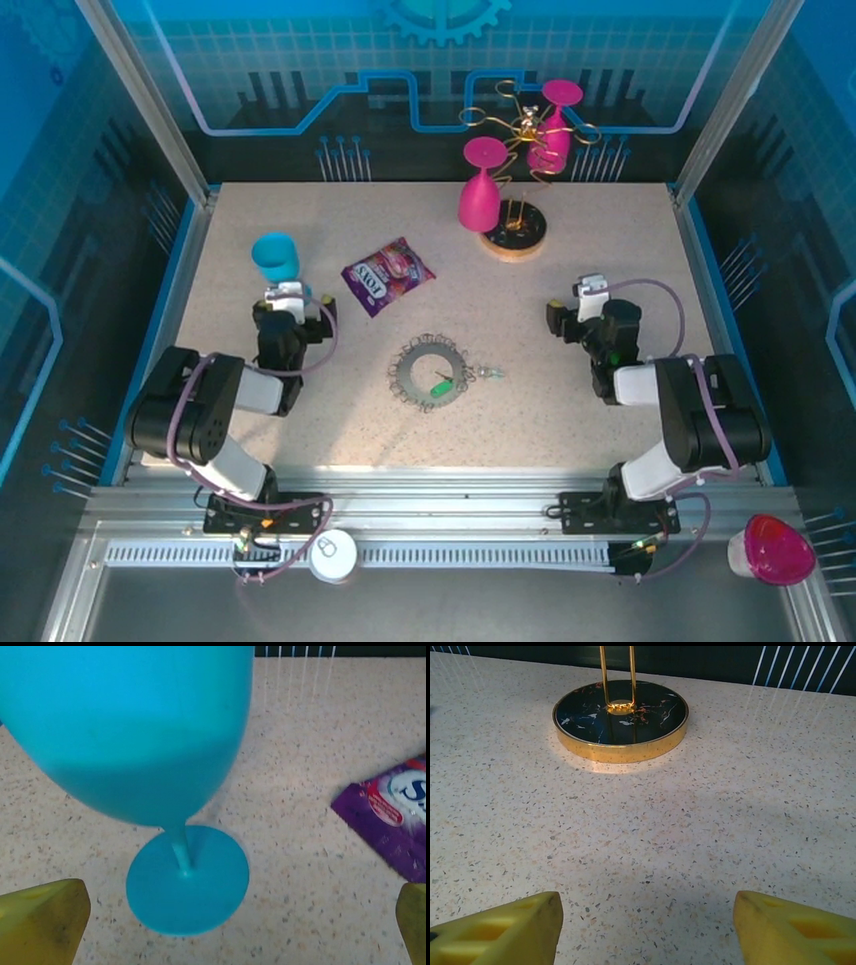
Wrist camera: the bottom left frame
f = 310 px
[request] Where does the blue goblet located at (142, 708) lie vertically with respect to the gripper's line of approach, according to the wrist camera in cm? Reply in plain English.
[reply] The up/down offset of the blue goblet located at (142, 708) from the tool axis, in the tool frame, is 5.7 cm up.
[request] In this picture, the blue goblet located at (142, 708) is left of the gripper or right? Reply in plain English.
[reply] From the hand's current position, the blue goblet located at (142, 708) is to the left.
